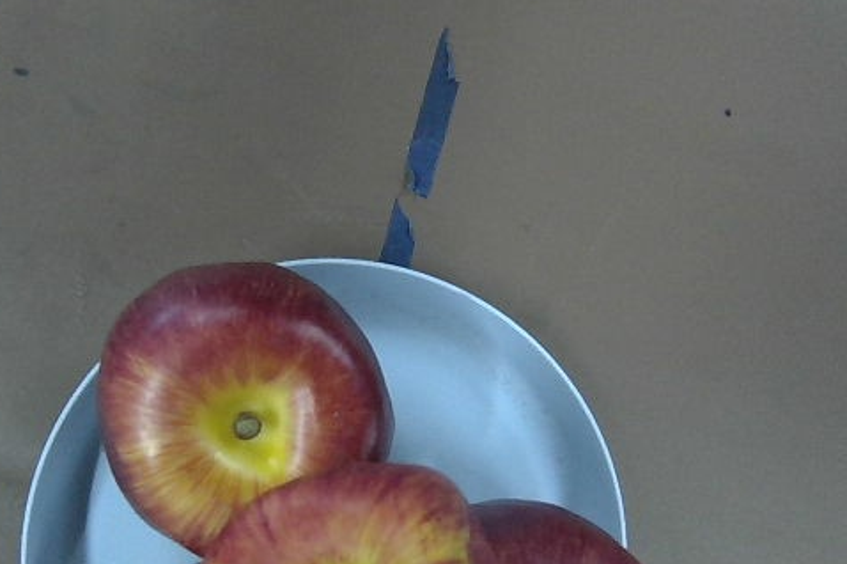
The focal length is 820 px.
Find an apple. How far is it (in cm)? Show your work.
Pixel: (241, 383)
Endpoints: (109, 456), (355, 323)
Apparent size = sqrt((355 - 109)**2 + (456 - 323)**2) = 280 px
Actual size ~ 6.7 cm
Distance from the camera = focal length * actual size / apparent size = 820 * 6.7 / 280 = 19.6 cm
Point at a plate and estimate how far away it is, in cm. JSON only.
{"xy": [489, 414], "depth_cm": 26.4}
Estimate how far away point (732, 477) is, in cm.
27.7
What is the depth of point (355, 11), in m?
0.258
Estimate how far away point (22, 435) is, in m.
0.257
